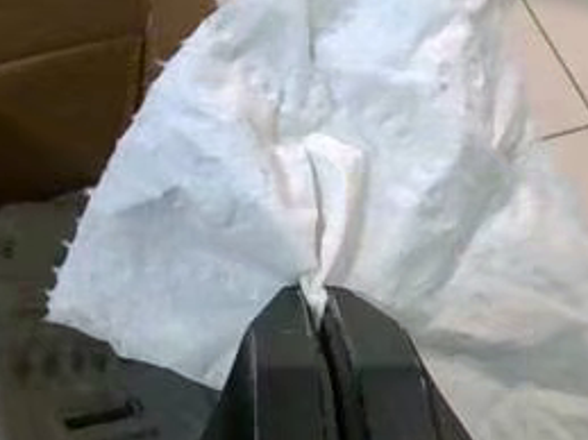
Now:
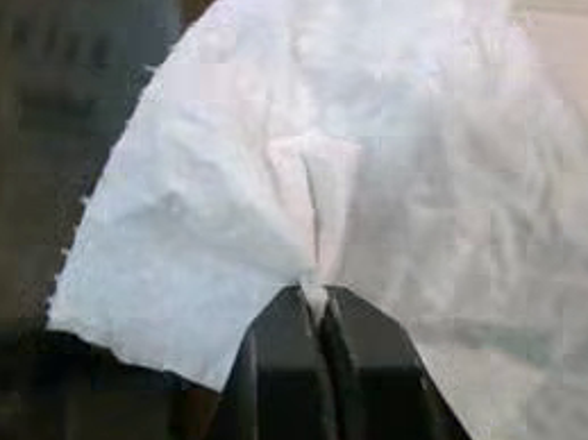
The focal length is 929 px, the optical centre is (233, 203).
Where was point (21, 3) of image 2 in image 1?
[42, 327]
